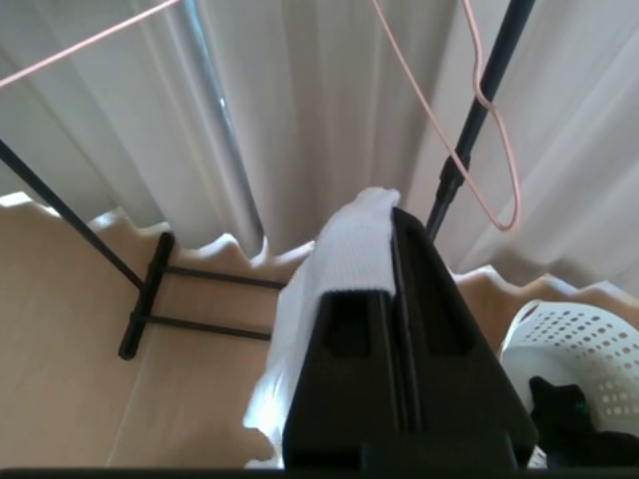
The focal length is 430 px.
### Hey, which is nearer the camera, the point at <606, 33> or the point at <93, 427>?
the point at <606, 33>

### how far away is the point at <43, 377> from the camera in this shot
1.261 metres

### From this vantage point, how far off is the point at <213, 224>?
1.343 metres

### Can you tell if the point at <204, 314> is more than 0.5 metres away from the camera?
yep

### Can you estimate how far the point at <93, 427> is from the point at <232, 419>?
0.367 metres

### How far off is the point at <232, 419> from whoever took this picture?
1.197 metres

